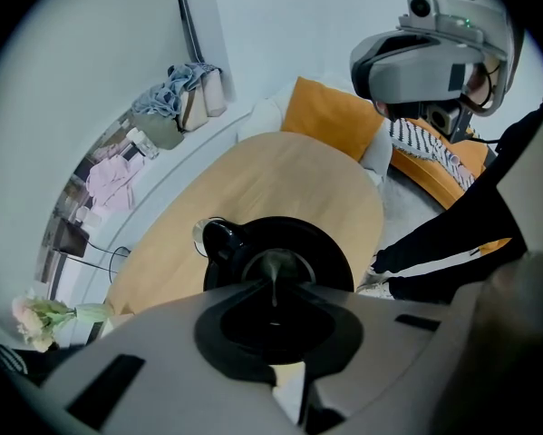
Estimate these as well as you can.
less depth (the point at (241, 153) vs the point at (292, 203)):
The point at (292, 203).
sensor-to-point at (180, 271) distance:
11 inches.
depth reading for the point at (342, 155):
14 inches.
